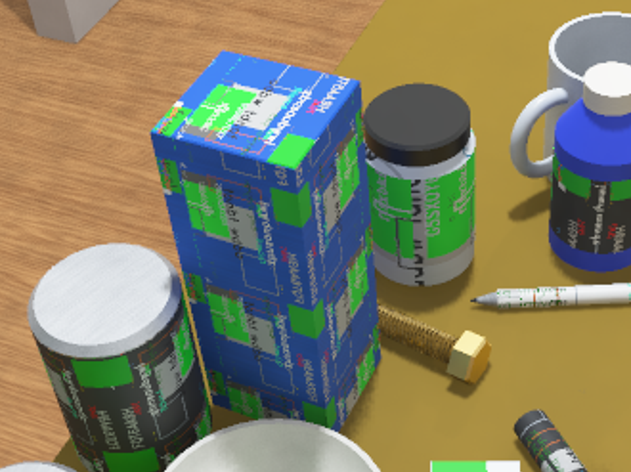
nearer of pixel (347, 247) and pixel (295, 50): Pixel (347, 247)
farther from viewpoint pixel (478, 144) vs the box at (274, 236): Pixel (478, 144)
camera range to the can at (121, 360): 54.9 centimeters
range to pixel (291, 73): 54.3 centimeters
depth to pixel (391, 130): 64.0 centimeters
pixel (312, 417) distance from lens: 61.7 centimeters
pixel (396, 318) depth estimate: 66.3 centimeters
